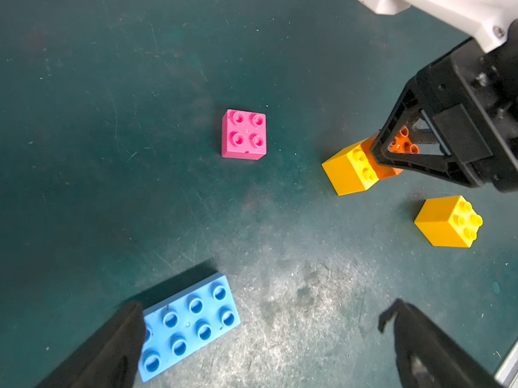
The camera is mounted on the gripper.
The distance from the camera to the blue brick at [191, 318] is 0.175 m.
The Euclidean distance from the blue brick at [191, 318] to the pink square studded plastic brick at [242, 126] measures 0.125 m.
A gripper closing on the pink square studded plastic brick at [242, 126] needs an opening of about 0.033 m.
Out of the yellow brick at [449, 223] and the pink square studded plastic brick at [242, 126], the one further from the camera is the yellow brick.
